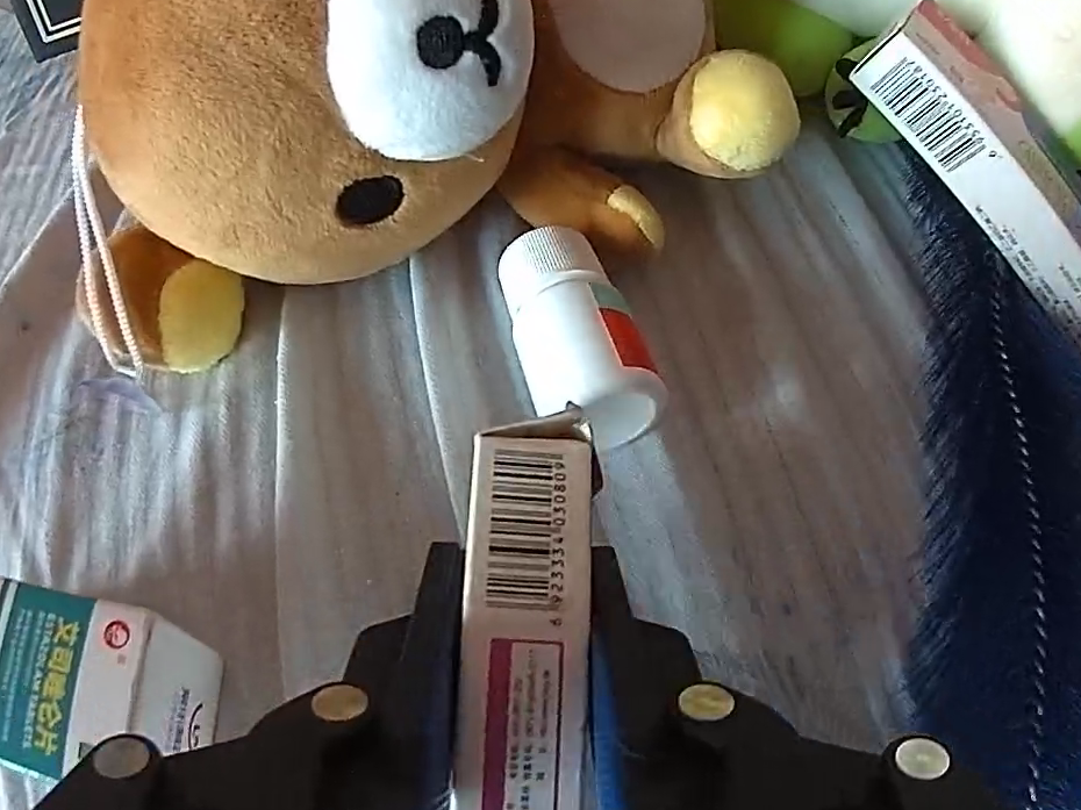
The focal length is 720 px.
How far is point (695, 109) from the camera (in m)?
0.15
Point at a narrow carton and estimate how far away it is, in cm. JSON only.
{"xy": [523, 716], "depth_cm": 9.0}
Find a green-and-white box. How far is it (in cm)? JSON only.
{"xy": [52, 681], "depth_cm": 9.9}
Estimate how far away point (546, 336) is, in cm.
15.3
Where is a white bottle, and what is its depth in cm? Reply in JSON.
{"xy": [581, 332], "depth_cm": 14.9}
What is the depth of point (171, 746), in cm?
10.7
